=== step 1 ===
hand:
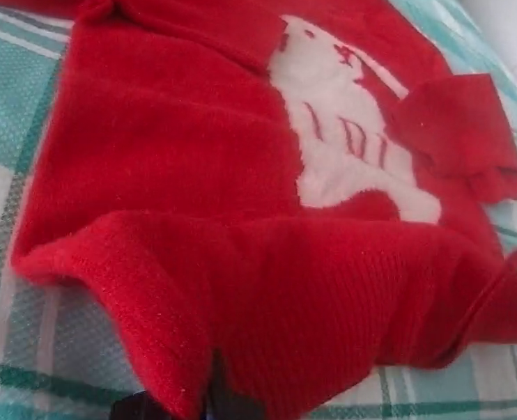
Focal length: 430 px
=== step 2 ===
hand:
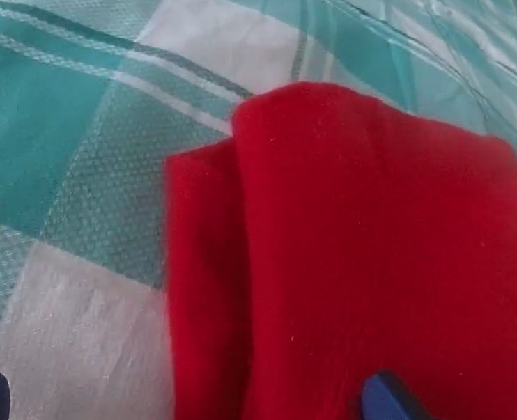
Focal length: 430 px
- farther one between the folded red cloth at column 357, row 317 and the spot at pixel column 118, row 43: The spot at pixel column 118, row 43.
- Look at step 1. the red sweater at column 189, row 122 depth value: 19 cm.
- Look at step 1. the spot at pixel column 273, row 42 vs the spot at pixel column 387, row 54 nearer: The spot at pixel column 273, row 42.
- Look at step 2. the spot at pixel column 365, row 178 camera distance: 16 cm.
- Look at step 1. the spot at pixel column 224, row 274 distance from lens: 13 cm.
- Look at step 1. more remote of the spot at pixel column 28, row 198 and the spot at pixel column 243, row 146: The spot at pixel column 243, row 146.
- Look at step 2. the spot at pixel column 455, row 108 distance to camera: 30 cm.
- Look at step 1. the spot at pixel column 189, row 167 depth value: 18 cm.
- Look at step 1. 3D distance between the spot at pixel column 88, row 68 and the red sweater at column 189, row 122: 5 cm.
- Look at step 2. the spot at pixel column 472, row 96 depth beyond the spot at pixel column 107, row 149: 19 cm.
